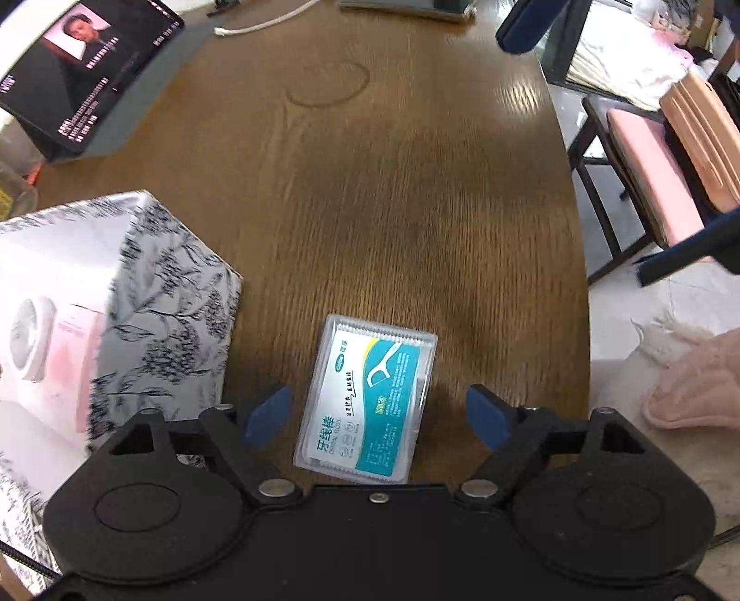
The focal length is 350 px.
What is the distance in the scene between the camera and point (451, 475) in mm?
142

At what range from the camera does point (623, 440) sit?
6.8cm

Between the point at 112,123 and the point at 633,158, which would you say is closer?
the point at 112,123

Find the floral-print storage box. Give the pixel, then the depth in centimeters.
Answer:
(153, 296), 11.3 centimeters

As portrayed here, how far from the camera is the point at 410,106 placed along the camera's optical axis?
210mm

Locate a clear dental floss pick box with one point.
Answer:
[366,398]

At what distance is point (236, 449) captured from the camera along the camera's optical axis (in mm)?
72

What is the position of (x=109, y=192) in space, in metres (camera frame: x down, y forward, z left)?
(-0.103, 0.230, 0.244)

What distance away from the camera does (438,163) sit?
0.19 meters

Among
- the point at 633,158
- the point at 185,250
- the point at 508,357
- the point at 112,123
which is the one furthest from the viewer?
the point at 633,158

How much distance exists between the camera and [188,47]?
0.30 metres

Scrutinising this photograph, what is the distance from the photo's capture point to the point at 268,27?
0.28m

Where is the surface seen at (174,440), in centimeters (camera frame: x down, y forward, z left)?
(3.8, 7.8, 5.7)

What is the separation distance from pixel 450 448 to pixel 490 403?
0.05 meters

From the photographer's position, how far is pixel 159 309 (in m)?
0.12

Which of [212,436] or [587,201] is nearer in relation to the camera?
[212,436]

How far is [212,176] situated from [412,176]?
0.455 ft

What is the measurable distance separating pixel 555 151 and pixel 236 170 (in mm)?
214

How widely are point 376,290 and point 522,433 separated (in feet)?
0.36

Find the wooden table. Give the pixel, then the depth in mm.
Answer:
(393, 184), 190 mm
